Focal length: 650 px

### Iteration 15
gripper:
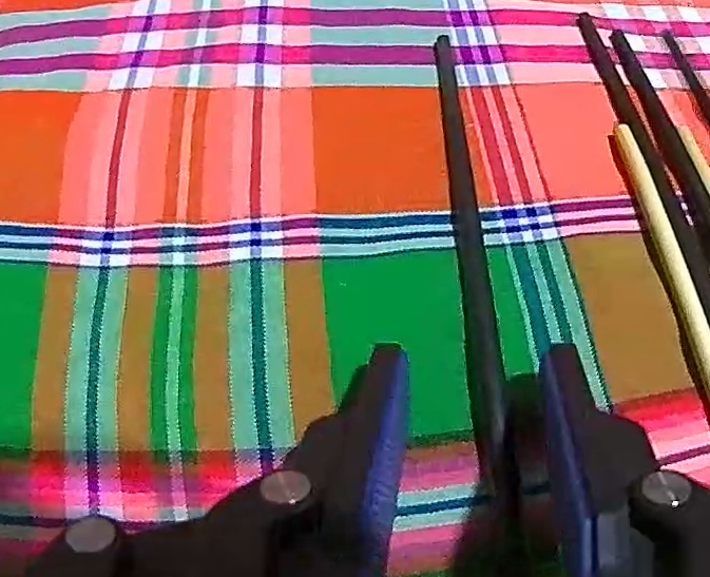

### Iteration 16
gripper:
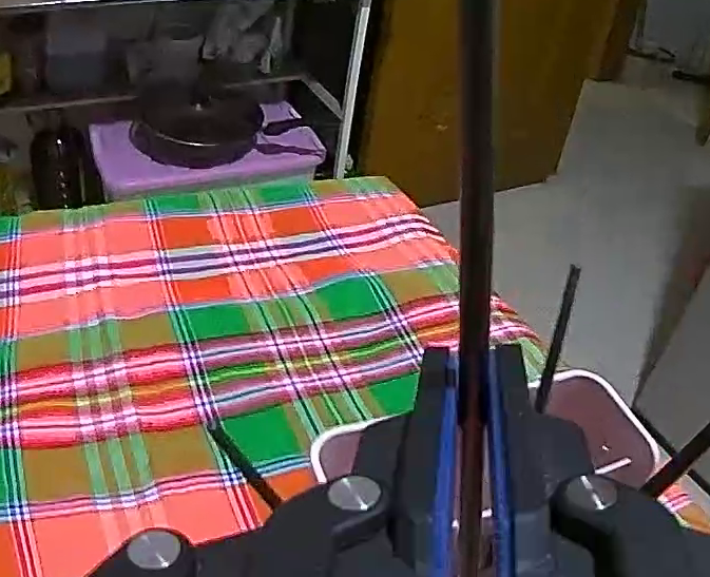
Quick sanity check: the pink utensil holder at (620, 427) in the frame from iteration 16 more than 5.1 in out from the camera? yes
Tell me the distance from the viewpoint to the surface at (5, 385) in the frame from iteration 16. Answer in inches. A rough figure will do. 16 in

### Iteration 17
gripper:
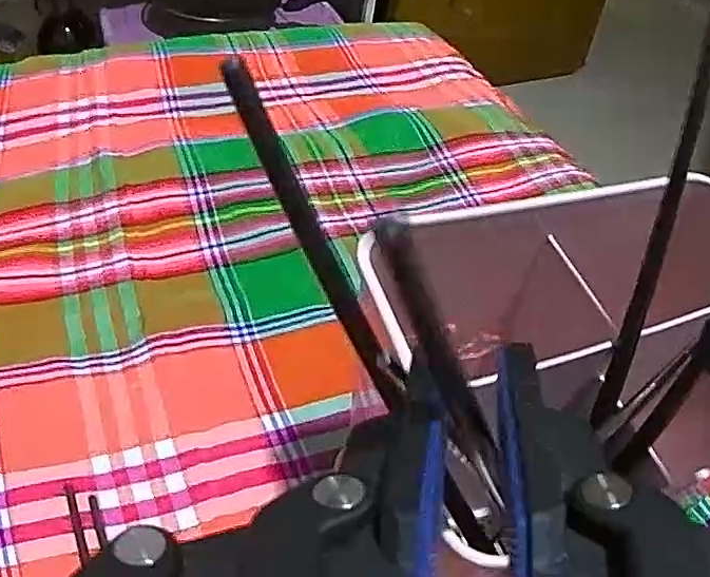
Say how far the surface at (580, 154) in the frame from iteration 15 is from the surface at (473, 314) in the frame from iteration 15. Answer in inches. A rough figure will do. 2 in

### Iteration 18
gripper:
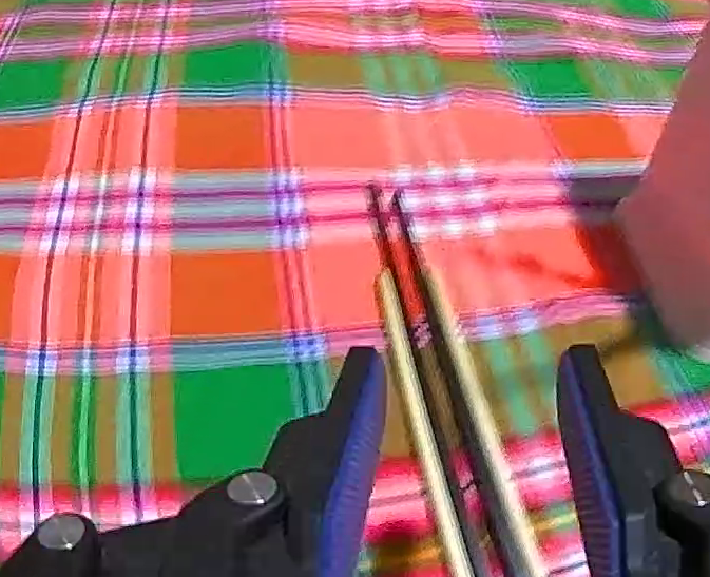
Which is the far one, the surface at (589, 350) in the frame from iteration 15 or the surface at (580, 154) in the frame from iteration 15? the surface at (580, 154) in the frame from iteration 15

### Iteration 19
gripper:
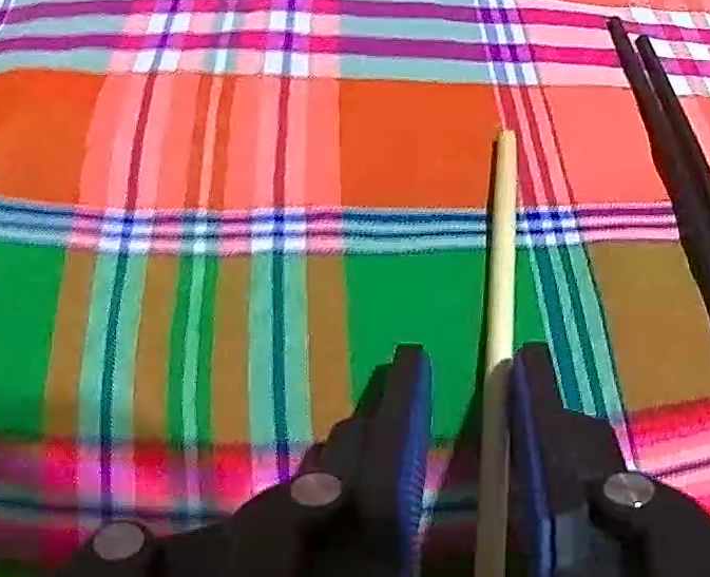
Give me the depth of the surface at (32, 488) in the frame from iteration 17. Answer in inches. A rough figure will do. 10 in
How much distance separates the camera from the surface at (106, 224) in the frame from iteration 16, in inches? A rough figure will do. 23 in
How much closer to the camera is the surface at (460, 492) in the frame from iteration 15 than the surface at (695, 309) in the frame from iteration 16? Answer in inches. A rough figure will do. 41 in
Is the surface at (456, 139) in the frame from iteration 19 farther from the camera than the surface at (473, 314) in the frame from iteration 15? yes
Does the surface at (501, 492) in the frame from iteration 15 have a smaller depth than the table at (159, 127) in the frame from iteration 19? yes
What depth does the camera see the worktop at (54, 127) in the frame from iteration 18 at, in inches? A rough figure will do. 11 in
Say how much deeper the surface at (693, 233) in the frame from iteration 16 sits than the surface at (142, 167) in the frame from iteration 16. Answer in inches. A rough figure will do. 29 in
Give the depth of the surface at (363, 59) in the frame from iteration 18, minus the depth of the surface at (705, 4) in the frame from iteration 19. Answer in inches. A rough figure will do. 6 in
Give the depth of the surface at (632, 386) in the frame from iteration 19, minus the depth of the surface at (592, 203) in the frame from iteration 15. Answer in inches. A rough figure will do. -1 in
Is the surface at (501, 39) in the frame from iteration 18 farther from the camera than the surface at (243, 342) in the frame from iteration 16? no
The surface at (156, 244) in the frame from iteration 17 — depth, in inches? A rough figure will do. 14 in
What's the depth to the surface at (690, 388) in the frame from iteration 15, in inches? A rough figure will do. 5 in
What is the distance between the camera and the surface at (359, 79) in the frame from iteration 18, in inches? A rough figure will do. 13 in
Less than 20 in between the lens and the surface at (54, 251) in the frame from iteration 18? yes
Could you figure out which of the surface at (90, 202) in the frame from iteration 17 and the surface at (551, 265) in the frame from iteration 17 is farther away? the surface at (90, 202) in the frame from iteration 17
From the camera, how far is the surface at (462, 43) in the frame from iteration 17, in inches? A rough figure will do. 66 in
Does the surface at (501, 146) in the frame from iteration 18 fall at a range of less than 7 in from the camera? no
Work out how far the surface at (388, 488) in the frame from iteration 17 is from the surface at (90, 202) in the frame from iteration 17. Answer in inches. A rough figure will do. 13 in
